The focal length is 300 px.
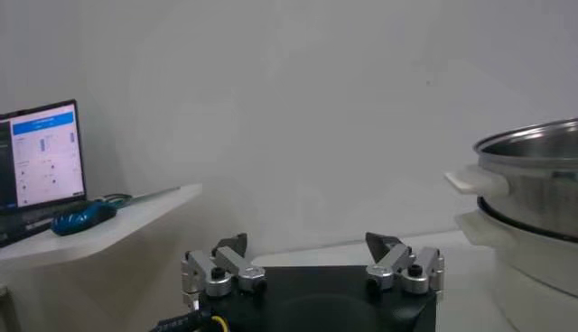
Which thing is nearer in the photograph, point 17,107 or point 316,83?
point 316,83

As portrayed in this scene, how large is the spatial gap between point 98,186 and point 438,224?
848 mm

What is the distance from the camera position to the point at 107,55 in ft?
2.348

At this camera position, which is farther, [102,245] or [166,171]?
[166,171]

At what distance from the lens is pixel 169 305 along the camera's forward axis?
802 millimetres

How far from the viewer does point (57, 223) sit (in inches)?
15.99

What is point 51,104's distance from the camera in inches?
30.18

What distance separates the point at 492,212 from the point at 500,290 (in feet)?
0.340

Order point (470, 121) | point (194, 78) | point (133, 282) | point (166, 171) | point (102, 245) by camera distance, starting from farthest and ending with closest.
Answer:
point (133, 282) > point (166, 171) > point (194, 78) > point (470, 121) > point (102, 245)

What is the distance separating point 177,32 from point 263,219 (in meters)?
0.477

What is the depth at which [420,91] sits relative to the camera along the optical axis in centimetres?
60.8

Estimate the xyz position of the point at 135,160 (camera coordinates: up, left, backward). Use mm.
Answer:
(22, 396, -749)

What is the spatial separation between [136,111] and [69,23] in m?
0.268

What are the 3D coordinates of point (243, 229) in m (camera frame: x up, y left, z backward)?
(-0.150, 0.120, -0.731)

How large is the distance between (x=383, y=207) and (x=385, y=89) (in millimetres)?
257

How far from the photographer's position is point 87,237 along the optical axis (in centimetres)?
37.1

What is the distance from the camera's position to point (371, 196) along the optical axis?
0.664 metres

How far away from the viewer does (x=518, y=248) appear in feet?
0.982

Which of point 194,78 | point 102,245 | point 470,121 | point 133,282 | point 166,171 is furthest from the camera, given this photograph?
point 133,282

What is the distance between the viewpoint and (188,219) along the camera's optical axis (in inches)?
29.58

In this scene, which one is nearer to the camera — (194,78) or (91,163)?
(194,78)

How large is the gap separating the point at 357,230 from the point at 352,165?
0.152 meters

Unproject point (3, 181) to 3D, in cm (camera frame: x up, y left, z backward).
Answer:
(-3.1, 68.9, -70.2)
